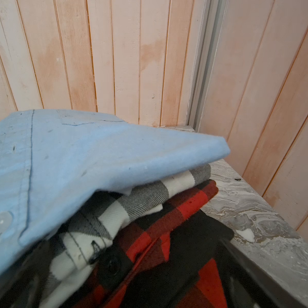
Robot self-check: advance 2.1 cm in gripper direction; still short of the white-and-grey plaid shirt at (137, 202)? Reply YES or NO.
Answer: YES
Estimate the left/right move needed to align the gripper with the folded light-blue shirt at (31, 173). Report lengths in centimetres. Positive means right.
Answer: -7.5
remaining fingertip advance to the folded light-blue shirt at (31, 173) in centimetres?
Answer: 4.1
